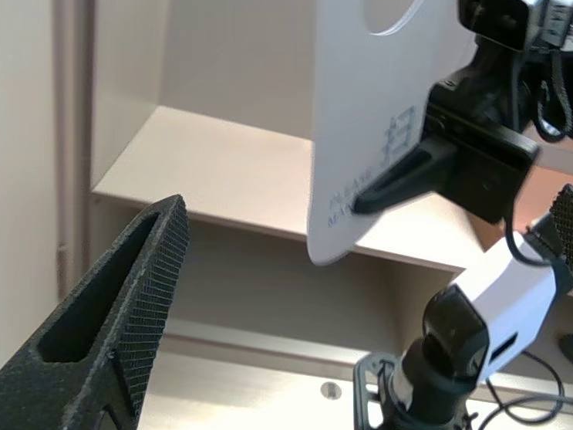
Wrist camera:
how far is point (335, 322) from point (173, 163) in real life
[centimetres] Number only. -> 56.8
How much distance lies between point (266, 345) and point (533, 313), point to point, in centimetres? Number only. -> 79.5
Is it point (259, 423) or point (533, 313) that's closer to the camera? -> point (533, 313)
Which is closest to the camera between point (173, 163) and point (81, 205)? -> point (81, 205)
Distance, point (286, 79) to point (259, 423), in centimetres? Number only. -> 82.3
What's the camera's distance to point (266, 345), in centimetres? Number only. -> 117.5
